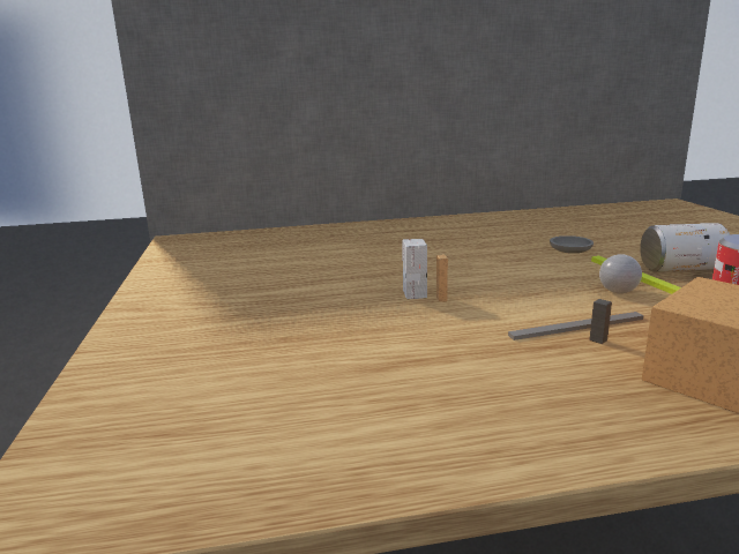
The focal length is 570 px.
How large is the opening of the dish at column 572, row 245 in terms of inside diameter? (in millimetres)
66
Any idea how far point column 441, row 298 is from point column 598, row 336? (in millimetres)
223
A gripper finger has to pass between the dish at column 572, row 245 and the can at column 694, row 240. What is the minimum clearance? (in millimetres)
89
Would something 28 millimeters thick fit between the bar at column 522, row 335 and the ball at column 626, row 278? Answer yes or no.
Yes
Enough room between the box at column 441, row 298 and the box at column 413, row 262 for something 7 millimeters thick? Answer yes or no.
Yes
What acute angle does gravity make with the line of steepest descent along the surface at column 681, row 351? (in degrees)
0
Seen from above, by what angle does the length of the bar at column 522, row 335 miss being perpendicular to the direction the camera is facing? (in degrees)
16
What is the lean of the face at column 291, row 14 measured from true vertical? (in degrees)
0
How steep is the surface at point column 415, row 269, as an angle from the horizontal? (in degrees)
90
